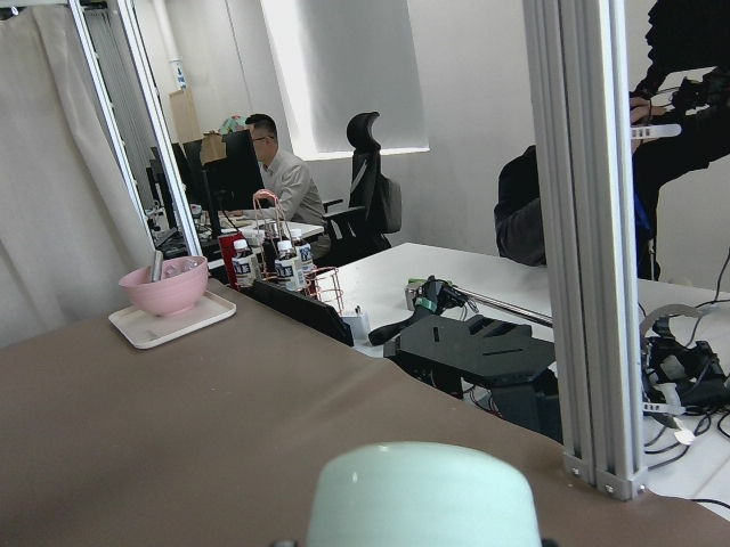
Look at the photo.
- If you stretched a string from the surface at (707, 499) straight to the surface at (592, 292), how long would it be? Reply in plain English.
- Straight line: 339 millimeters.
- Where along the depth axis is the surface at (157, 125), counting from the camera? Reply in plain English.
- The camera is 1320 millimeters from the surface at (157, 125).
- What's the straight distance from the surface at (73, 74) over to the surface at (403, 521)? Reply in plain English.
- Approximately 1982 millimeters.
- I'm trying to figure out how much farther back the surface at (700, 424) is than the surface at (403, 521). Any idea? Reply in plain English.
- Roughly 567 millimeters.
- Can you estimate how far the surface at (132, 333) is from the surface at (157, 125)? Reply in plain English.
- Roughly 536 millimeters.
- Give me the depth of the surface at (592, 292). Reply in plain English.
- Close to 417 millimeters.
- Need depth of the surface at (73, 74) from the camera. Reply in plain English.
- Around 1703 millimeters.
